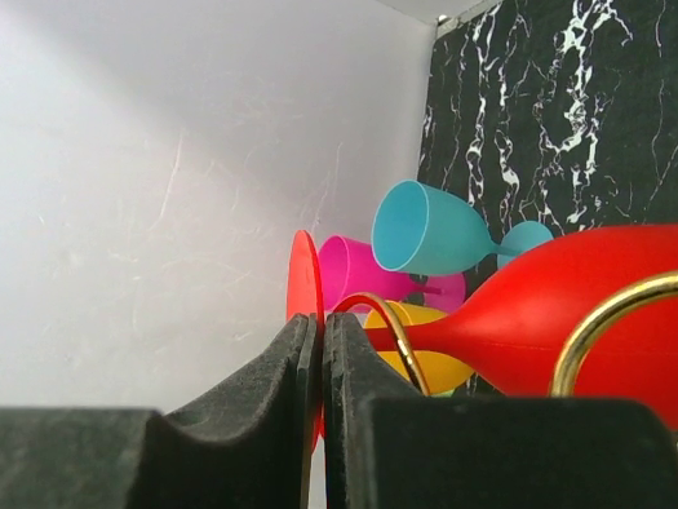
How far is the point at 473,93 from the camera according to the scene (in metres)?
0.644

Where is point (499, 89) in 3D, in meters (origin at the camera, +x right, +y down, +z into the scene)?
(0.191, -0.196, 0.603)

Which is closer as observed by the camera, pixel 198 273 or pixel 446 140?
pixel 198 273

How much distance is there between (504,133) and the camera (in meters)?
0.584

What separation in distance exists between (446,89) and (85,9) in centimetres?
44.5

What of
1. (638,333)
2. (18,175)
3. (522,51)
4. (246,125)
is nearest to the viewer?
(638,333)

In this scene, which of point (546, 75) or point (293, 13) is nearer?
point (546, 75)

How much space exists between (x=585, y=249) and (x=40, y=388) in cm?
56.6

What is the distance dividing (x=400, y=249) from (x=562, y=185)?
17.7cm

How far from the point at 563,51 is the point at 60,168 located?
546 millimetres

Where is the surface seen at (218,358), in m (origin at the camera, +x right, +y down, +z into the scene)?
(-0.148, 0.129, 0.628)

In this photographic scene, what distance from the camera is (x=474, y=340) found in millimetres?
173

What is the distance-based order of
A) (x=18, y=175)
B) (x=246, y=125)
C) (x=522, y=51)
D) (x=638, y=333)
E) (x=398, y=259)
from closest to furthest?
(x=638, y=333) < (x=398, y=259) < (x=18, y=175) < (x=522, y=51) < (x=246, y=125)

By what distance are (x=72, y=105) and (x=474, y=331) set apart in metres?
0.536

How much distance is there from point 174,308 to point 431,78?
47.0 centimetres

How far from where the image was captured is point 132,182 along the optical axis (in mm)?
579

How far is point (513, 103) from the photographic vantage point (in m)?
0.580

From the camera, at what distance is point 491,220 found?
1.900 ft

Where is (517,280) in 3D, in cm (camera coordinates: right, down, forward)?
(6.2, 0.9, 17.5)

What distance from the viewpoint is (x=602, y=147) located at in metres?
0.468

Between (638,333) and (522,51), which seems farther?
(522,51)

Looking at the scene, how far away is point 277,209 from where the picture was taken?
660 mm

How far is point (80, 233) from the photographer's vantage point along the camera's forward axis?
55.6 cm
